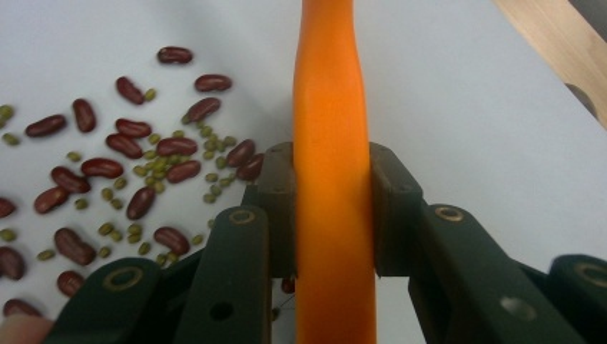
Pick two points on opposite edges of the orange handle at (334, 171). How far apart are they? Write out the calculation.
Actual size ≈ 1.9 cm
Edge pixels: (295, 172), (368, 171)
Size in pixels = √((368 - 295)² + (172 - 171)²) = 73 px
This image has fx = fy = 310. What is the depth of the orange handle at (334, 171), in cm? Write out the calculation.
Distance from the camera = focal length · actual size / size in pixels = 310 · 1.9 / 73 = 8.1 cm
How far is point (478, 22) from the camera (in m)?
0.206
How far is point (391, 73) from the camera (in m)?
0.180
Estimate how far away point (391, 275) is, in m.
0.082
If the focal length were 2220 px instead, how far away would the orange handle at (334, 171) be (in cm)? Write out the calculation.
Distance from the camera = focal length · actual size / size in pixels = 2220 · 1.9 / 73 = 57.8 cm
